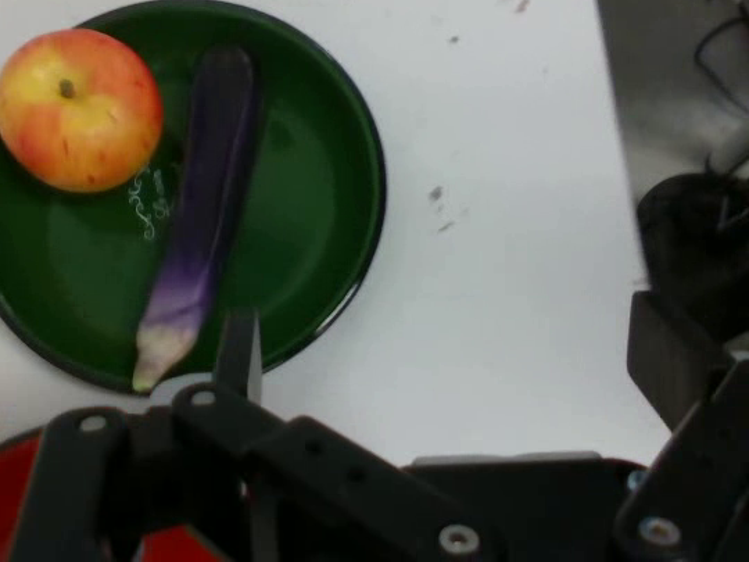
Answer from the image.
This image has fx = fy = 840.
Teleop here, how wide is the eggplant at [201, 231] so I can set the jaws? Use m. 0.034 meters
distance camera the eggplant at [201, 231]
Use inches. 16.7 inches
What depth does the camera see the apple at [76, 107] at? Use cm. 41.2 centimeters
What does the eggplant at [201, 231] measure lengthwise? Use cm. 18.1 centimeters
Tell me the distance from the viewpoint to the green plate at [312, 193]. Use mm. 460 millimeters
